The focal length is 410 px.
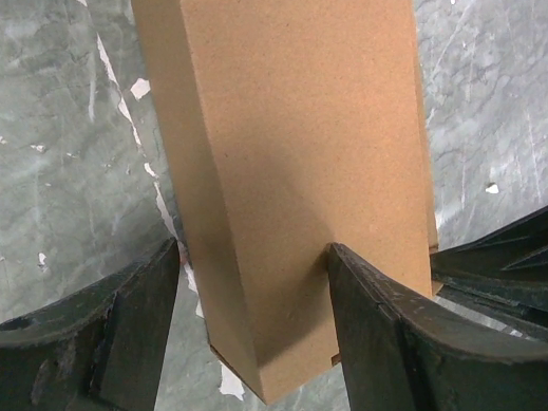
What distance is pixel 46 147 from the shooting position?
0.464ft

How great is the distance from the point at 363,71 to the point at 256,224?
0.067 meters

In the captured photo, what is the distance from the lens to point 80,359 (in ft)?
0.224

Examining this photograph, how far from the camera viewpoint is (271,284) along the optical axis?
0.139m

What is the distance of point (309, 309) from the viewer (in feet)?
0.489

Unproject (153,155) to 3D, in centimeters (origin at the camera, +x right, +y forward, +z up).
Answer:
(-4.8, 16.3, 2.0)

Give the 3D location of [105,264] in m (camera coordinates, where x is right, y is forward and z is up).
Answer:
(-0.066, 0.158, -0.023)

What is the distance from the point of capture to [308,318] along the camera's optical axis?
0.490 feet

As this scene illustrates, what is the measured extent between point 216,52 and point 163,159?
6.1cm

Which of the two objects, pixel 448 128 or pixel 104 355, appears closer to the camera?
pixel 104 355

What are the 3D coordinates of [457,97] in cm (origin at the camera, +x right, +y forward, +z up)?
(11.7, 26.6, 6.9)

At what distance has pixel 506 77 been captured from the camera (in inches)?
11.55

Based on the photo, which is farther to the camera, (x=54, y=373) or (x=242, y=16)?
(x=242, y=16)

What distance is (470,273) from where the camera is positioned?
0.647 ft

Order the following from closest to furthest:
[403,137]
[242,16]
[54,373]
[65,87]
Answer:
1. [54,373]
2. [242,16]
3. [65,87]
4. [403,137]

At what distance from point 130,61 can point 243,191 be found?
0.072 meters

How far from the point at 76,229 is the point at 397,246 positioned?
0.125 m

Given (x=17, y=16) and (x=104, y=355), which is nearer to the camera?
(x=104, y=355)

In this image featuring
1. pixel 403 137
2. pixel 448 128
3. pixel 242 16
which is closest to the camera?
pixel 242 16

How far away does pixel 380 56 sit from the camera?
151mm

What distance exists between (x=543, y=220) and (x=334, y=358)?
0.414ft

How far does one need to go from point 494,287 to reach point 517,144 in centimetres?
17.3

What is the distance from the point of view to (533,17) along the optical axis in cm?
30.3
